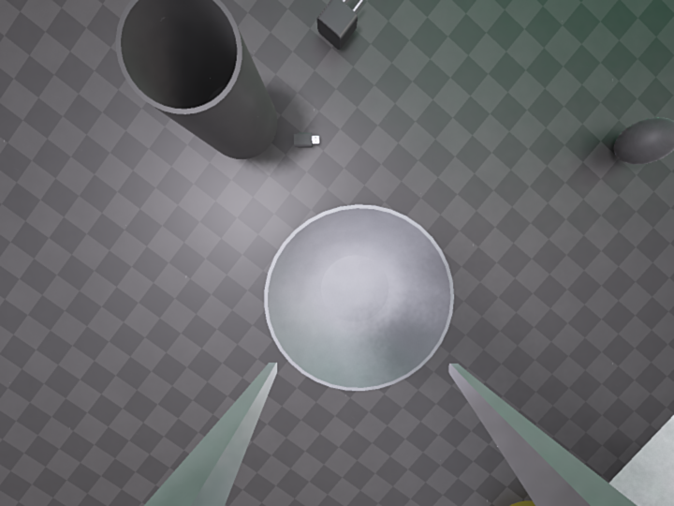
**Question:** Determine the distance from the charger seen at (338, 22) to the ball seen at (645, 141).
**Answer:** 0.310 meters.

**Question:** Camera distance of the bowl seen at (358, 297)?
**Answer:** 0.278 meters.

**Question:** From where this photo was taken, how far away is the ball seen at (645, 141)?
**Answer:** 0.239 meters.

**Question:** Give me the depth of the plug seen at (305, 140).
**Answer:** 0.257 meters.

